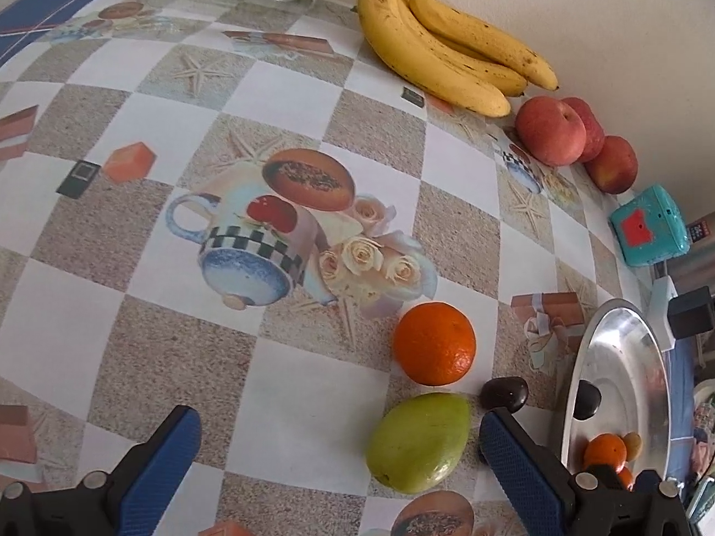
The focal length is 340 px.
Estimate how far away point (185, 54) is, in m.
0.174
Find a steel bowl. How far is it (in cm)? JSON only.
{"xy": [618, 354], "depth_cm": 23.4}
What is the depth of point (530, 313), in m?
0.205
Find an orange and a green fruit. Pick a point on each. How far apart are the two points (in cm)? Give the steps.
Orange: pixel (435, 340), depth ≈ 14.0 cm
Green fruit: pixel (419, 441), depth ≈ 12.3 cm
Gap in the image plane ≈ 4.0 cm
Depth gap = 14.0 - 12.3 = 1.7 cm
Distance = sqrt(gap in the image plane^2 + depth gap^2) = sqrt(4.0^2 + 1.7^2) = 4.3 cm
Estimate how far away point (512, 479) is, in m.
0.081
